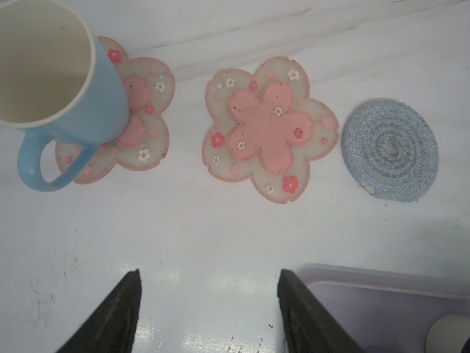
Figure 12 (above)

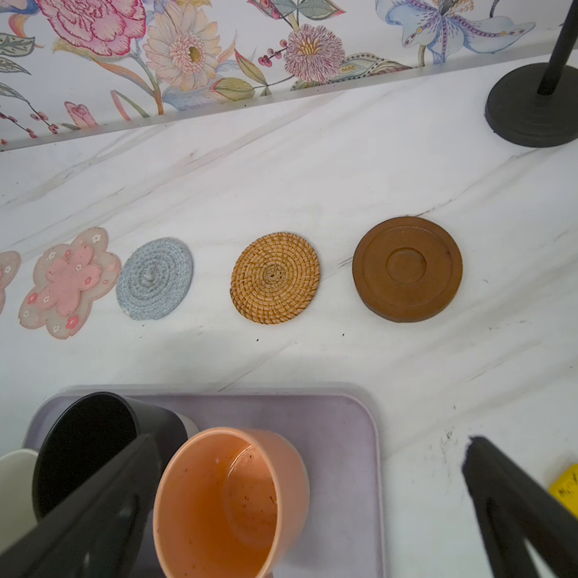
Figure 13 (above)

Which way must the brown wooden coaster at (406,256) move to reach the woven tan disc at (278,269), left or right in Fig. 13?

Left

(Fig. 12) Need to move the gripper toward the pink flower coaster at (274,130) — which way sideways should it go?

Right

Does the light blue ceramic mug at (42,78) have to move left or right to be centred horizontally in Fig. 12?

Right

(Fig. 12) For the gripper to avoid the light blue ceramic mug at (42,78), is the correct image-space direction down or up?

Down

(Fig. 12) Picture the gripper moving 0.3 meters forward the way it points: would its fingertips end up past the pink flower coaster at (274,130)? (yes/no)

Yes

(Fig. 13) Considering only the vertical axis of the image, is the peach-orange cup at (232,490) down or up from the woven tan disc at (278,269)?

Down

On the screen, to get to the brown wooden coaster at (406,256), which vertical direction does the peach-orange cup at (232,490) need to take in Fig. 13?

Up

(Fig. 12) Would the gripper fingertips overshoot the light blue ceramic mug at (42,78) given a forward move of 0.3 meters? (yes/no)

Yes

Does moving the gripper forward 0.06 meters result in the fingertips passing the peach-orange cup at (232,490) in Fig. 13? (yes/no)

No

